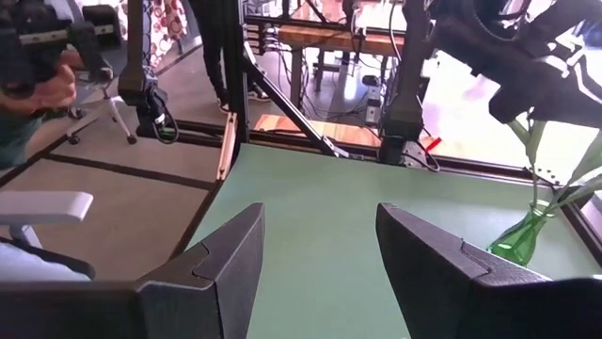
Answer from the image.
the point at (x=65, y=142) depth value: 2252 millimeters.
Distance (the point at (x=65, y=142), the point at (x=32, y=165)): 280 millimeters.
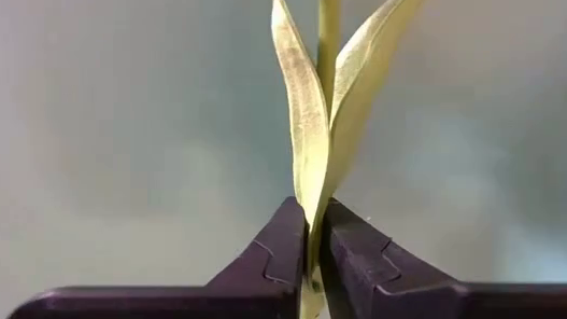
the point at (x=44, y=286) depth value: 144 millimeters.
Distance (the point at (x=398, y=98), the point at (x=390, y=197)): 35 millimeters.
